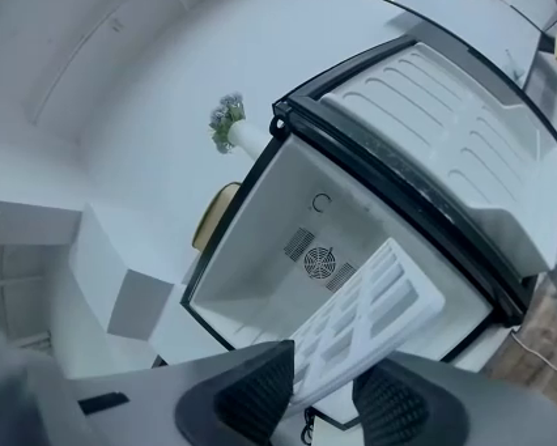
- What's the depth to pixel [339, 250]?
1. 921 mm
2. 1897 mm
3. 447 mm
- 3
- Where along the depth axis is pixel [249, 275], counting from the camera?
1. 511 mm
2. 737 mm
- 1
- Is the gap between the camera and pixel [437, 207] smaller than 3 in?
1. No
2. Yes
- 1
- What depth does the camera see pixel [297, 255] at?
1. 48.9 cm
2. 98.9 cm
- 1
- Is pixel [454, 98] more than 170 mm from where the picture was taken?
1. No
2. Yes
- 2
